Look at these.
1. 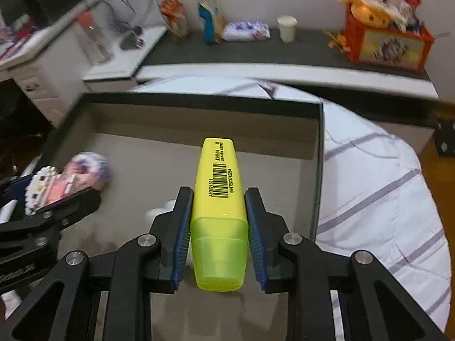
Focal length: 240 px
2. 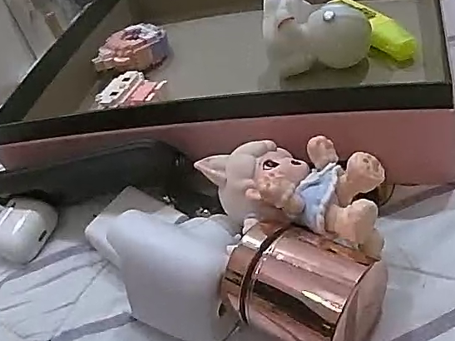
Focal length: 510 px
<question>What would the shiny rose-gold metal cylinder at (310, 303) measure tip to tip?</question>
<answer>65 millimeters</answer>
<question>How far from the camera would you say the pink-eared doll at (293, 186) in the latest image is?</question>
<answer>207 millimeters</answer>
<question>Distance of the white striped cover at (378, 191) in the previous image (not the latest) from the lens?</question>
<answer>178 millimeters</answer>
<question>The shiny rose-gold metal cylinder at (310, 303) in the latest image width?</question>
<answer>43 millimeters</answer>
